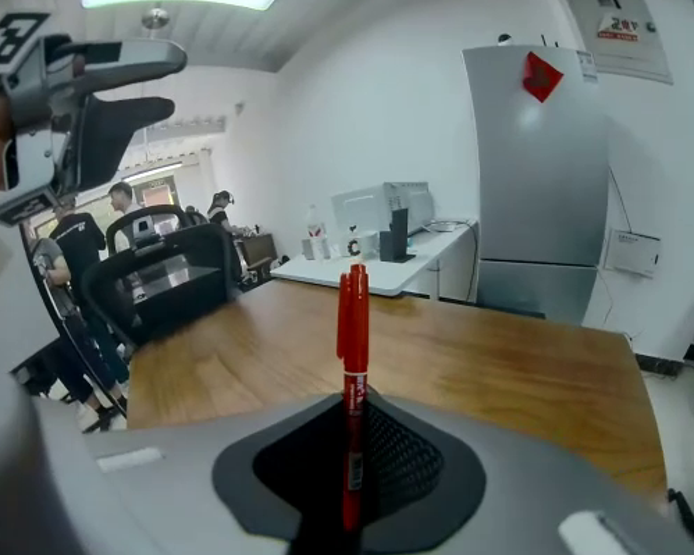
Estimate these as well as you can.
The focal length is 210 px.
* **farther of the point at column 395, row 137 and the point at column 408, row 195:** the point at column 395, row 137
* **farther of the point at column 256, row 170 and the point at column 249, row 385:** the point at column 256, row 170
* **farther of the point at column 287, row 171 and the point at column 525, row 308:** the point at column 287, row 171
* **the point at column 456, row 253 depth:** 4.5 feet
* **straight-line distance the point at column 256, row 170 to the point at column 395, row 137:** 7.2 feet
